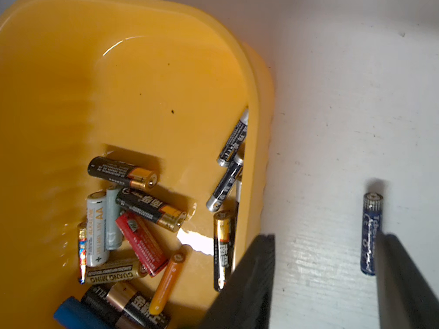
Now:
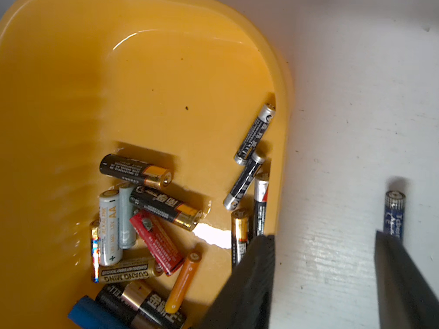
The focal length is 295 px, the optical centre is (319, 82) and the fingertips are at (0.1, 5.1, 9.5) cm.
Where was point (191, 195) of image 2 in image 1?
[175, 196]
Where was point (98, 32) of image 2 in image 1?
[89, 38]
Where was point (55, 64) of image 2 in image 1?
[46, 69]
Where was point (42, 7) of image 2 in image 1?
[34, 13]
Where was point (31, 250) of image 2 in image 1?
[18, 249]
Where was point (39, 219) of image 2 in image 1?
[27, 219]
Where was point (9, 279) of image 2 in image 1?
out of view
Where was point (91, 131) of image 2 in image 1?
[80, 134]
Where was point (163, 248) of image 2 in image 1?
[148, 249]
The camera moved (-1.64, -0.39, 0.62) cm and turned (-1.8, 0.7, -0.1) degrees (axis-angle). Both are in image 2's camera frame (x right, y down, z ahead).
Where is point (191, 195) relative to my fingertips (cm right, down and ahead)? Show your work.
In image 1: (175, 196)
Lens distortion: small
Corrected for the turn = (175, 196) rotated by (1.8, -0.7, 0.1) degrees = (172, 186)
Parallax in x = 172 - 191 = -19 px
Pixels from centre = 172 - 319 = -147 px
Depth = (focal length * move right - pixels from centre * move ahead) / parallax = (295 * (-1.64) - (-147) * 0.62) / (-19) = (-483.8 - (-91.14)) / (-19) = -392.66 / (-19) = 20.7 cm
Right of the camera ~ -9.0 cm
Down from the camera ~ 7.4 cm
Offset = (right, down, depth) - fingertips = (-9.0, 7.4, 20.7) - (0.1, 5.1, 9.5) = (-9.1, 2.3, 11.2) cm
Would the fingertips close on that exact spot? no
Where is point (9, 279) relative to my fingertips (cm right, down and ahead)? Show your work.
In image 1: out of view, so can't triangulate
Estimated depth ~ 17.6 cm
Right of the camera ~ -18.6 cm
Down from the camera ~ 11.0 cm
Offset = (right, down, depth) - fingertips = (-18.6, 11.0, 17.6) - (0.1, 5.1, 9.5) = (-18.7, 5.9, 8.1) cm
Would the fingertips close on that exact spot? no
